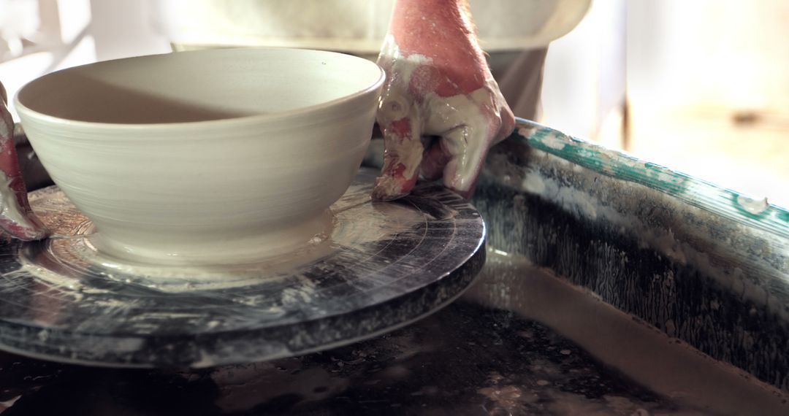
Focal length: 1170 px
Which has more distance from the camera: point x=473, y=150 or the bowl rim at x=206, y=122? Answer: point x=473, y=150
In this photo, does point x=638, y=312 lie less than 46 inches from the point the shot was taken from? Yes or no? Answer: yes
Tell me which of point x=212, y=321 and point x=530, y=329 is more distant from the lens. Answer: point x=530, y=329
